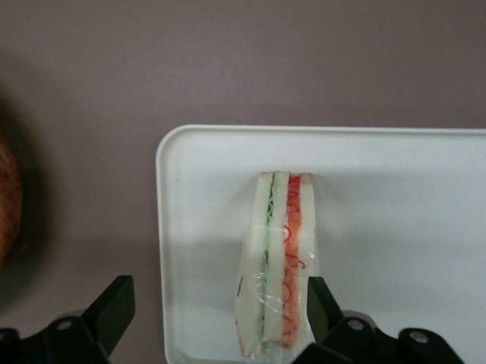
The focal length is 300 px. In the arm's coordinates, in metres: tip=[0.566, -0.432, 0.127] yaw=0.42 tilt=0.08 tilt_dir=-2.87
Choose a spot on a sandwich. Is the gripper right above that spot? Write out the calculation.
Sandwich: at (277, 258)
Spot straight below the gripper: (241, 220)
Error right in the picture ≈ 0.032 m
Error up in the picture ≈ -0.008 m
Picture right, in the arm's axes = (cos(yaw), sin(yaw)) = (cos(0.42), sin(0.42)) = (0.913, 0.408)
Picture up, in the arm's axes = (-sin(yaw), cos(yaw)) = (-0.408, 0.913)
Move = error right * picture right + error up * picture up = 0.032 * (0.913, 0.408) + (-0.008) * (-0.408, 0.913) = (0.032, 0.006) m
Target = tip + move = (0.566, -0.432) + (0.032, 0.006) = (0.598, -0.426) m
Length of the move = sqrt(0.032^2 + 0.006^2) = 0.033 m
Lined up (within 0.02 m)? 0.033 >= 0.02, so no
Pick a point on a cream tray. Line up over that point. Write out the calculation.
Cream tray: at (395, 212)
Spot straight below the gripper: (241, 220)
Error right in the picture ≈ 0.144 m
Error up in the picture ≈ 0.008 m
Picture right, in the arm's axes = (cos(yaw), sin(yaw)) = (cos(0.42), sin(0.42)) = (0.913, 0.408)
Picture up, in the arm's axes = (-sin(yaw), cos(yaw)) = (-0.408, 0.913)
Move = error right * picture right + error up * picture up = 0.144 * (0.913, 0.408) + 0.008 * (-0.408, 0.913) = (0.128, 0.066) m
Target = tip + move = (0.566, -0.432) + (0.128, 0.066) = (0.694, -0.366) m
Length of the move = sqrt(0.128^2 + 0.066^2) = 0.144 m
Lined up before moving (within 0.02 m)? 0.144 >= 0.02, so no
